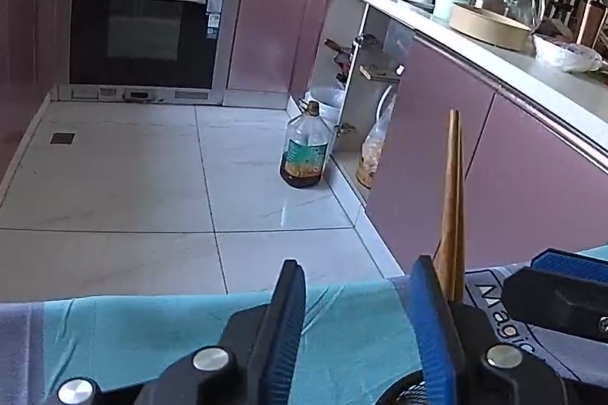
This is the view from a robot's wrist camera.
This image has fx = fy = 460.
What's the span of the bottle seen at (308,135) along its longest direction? 1.1 ft
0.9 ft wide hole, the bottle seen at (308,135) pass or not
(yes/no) Yes
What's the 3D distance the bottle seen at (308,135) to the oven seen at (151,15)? 3.2 ft
